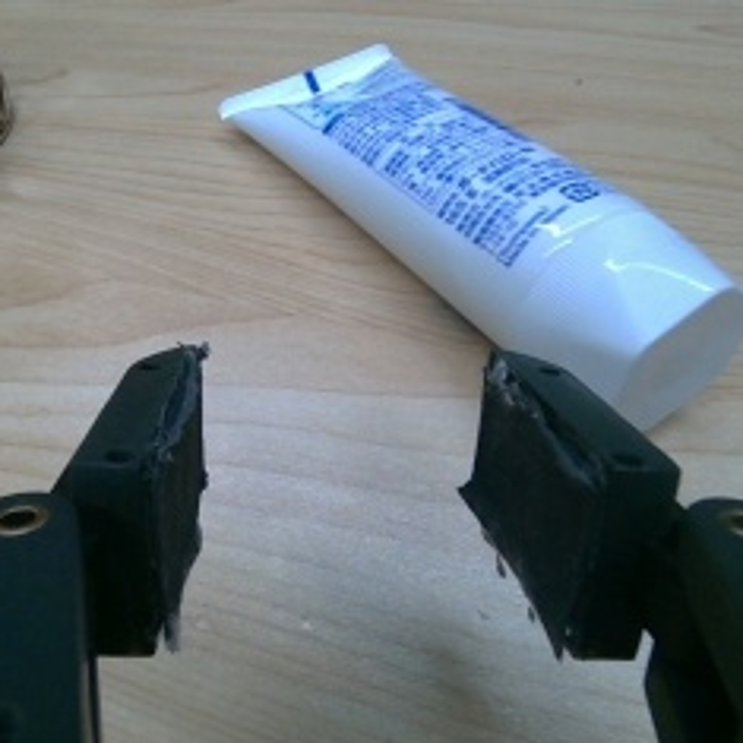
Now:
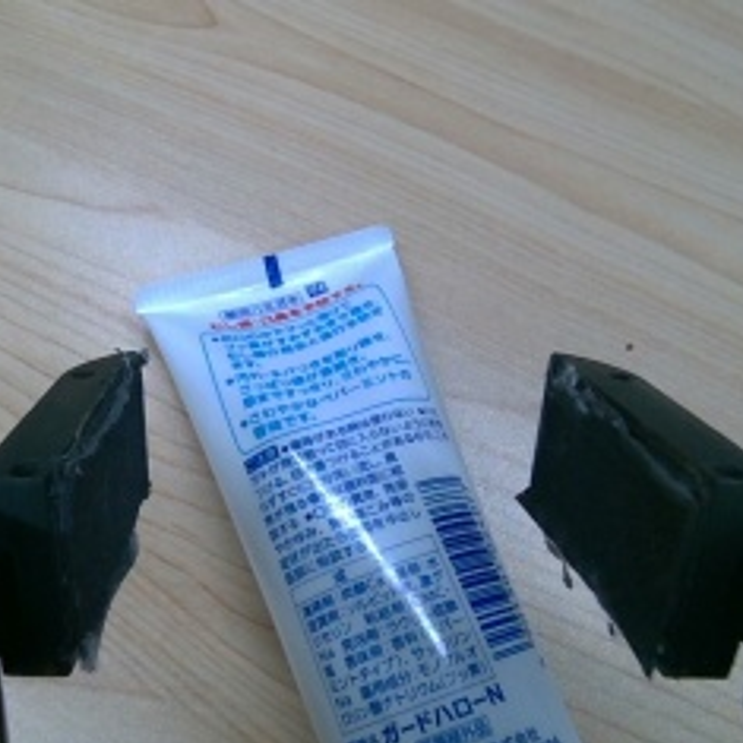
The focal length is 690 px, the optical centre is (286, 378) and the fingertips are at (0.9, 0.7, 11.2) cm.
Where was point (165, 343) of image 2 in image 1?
[251, 123]
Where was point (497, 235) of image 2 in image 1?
[464, 51]
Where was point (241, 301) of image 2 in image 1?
[297, 100]
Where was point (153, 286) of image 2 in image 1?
[231, 98]
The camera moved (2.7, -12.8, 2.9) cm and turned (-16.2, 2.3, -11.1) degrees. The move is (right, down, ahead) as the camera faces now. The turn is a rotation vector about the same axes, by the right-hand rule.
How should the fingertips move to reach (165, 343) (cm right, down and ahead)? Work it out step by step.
In image 1: (251, 123)
Lens distortion: small
Corrected for the turn = (251, 123) rotated by (16.2, -2.3, 11.1) degrees = (294, -137)
Disparity in y = -137 - 343 = -480 px
Pixels from centre = -137 - 378 = -515 px
Depth = (focal length * move down - pixels from centre * move ahead) / disparity = (690 * (-12.8) - (-515) * 2.9) / (-480) = (-8832 - (-1493.5)) / (-480) = -7338.5 / (-480) = 15.3 cm
Right of the camera = (x - centre x) * depth / focal length = (165 - 286) * 15.3 / 690 = -2.7 cm
Down from the camera = (y - centre y) * depth / focal length = (343 - 378) * 15.3 / 690 = -0.8 cm
From the fingertips = (right, down, depth) - fingertips = (-2.7, -0.8, 15.3) - (0.9, 0.7, 11.2) = (-3.6, -1.5, 4.1) cm
Between the fingers? no
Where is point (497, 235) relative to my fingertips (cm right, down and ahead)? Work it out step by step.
In image 1: (464, 51)
Lens distortion: small
Corrected for the turn = (464, 51) rotated by (16.2, -2.3, 11.1) degrees = (558, -176)
Disparity in y = -176 - 235 = -411 px
Pixels from centre = -176 - 378 = -554 px
Depth = (focal length * move down - pixels from centre * move ahead) / disparity = (690 * (-12.8) - (-554) * 2.9) / (-411) = (-8832 - (-1606.6)) / (-411) = -7225.4 / (-411) = 17.6 cm
Right of the camera = (x - centre x) * depth / focal length = (497 - 286) * 17.6 / 690 = 5.4 cm
Down from the camera = (y - centre y) * depth / focal length = (235 - 378) * 17.6 / 690 = -3.6 cm
From the fingertips = (right, down, depth) - fingertips = (5.4, -3.6, 17.6) - (0.9, 0.7, 11.2) = (4.5, -4.3, 6.4) cm
Between the fingers? no
